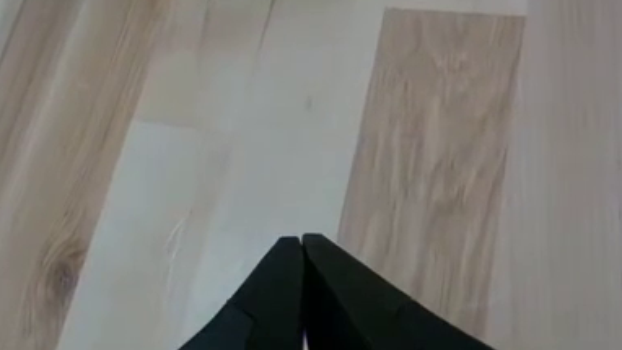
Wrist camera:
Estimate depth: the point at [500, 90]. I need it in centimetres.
17.6 cm.
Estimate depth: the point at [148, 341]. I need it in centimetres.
17.1 cm.
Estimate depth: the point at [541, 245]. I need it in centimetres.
16.0 cm.
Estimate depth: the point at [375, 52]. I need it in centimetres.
18.8 cm.
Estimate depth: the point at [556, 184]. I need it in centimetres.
16.5 cm.
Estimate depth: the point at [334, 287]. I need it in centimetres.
8.0 cm.
